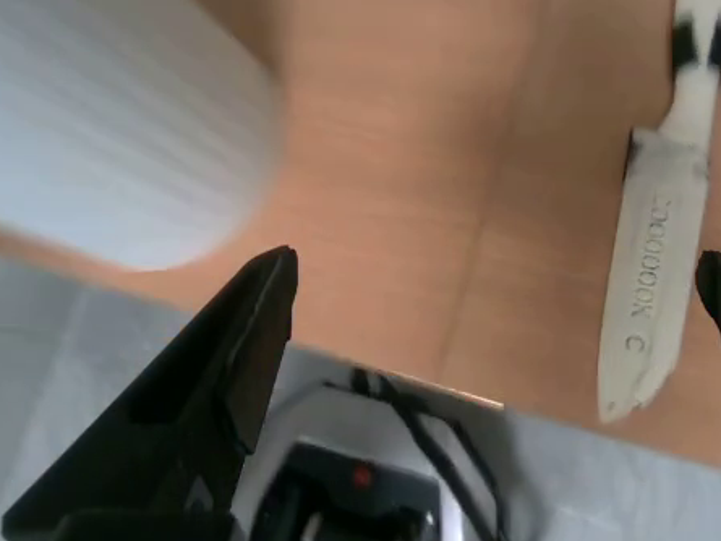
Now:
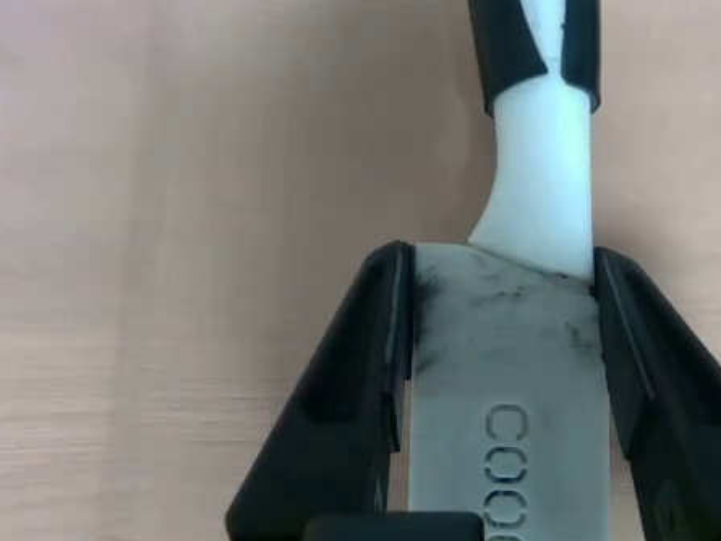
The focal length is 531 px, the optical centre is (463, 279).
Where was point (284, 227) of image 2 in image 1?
[571, 97]
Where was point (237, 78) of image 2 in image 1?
[561, 12]
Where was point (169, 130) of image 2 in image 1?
[520, 33]
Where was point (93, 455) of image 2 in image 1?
[460, 180]
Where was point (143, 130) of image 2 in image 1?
[506, 30]
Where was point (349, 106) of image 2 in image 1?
[619, 40]
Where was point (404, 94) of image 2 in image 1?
[652, 40]
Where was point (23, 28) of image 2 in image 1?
out of view
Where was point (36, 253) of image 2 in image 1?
[445, 82]
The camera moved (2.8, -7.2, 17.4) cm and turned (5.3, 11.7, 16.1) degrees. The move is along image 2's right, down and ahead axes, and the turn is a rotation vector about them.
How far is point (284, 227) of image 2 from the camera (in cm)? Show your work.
Match in image 1: (571, 97)
Lens distortion: small
Corrected for the turn = (571, 97) rotated by (-5.3, -11.7, -16.1) degrees = (415, 145)
Shift in x = 415 - 284 = 131 px
Pixels from centre = 415 - 463 = -48 px
Depth = (focal length · move right - pixels from centre · move ahead) / shift = (531 · 2.8 - (-48) · 17.4) / 131 = (1486.8 - (-835.2)) / 131 = 2322 / 131 = 17.7 cm
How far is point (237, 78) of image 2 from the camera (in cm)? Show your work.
Match in image 1: (561, 12)
Lens distortion: small
Corrected for the turn = (561, 12) rotated by (-5.3, -11.7, -16.1) degrees = (384, 70)
Shift in x = 384 - 237 = 147 px
Pixels from centre = 384 - 463 = -79 px
Depth = (focal length · move right - pixels from centre · move ahead) / shift = (531 · 2.8 - (-79) · 17.4) / 147 = (1486.8 - (-1374.6)) / 147 = 2861.4 / 147 = 19.5 cm
